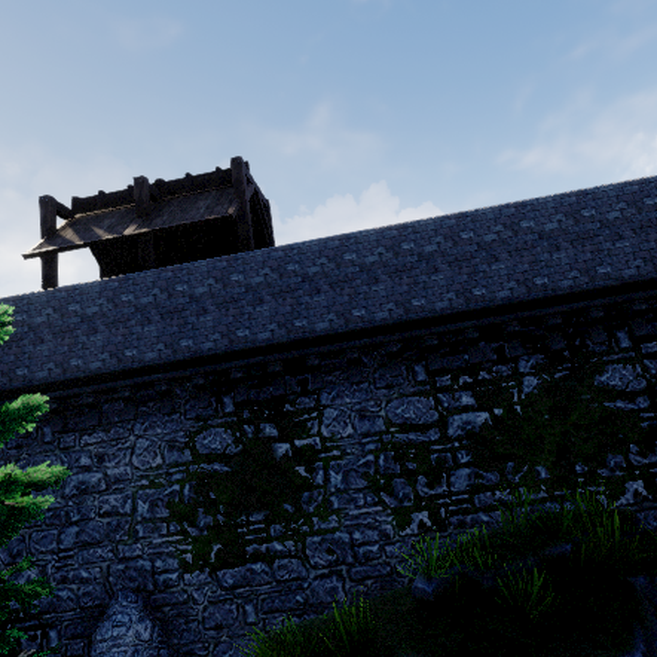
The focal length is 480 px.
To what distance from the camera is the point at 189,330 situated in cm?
1250

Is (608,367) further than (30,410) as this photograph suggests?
Yes

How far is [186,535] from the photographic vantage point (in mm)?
12034

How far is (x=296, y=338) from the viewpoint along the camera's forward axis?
11947 millimetres

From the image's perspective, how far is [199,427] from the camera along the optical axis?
1250 cm

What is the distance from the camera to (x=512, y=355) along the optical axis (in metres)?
11.4

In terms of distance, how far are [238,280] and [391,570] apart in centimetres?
807

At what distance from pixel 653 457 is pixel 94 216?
17.2m

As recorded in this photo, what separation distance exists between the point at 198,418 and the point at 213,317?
2653mm

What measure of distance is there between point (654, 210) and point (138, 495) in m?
14.7

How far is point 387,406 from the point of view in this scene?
11835 mm

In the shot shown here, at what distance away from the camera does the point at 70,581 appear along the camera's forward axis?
40.3ft

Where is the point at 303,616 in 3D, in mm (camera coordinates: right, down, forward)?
(-559, 6801, 11249)

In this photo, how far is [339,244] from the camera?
40.3 feet

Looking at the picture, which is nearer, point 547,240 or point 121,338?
point 547,240

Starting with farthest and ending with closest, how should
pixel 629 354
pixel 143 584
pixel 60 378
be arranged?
pixel 60 378 > pixel 143 584 > pixel 629 354

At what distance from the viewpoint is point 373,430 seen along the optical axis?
1178 cm

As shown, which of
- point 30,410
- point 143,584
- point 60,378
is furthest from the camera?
point 60,378

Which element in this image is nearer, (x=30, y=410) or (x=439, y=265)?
(x=30, y=410)

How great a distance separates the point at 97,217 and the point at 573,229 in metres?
13.9

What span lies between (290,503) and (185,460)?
2.96 metres

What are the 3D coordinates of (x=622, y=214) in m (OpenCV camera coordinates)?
(7.21, -2.79, 11.29)

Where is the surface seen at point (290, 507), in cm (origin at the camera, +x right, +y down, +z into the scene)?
(-91, 441, 1176)
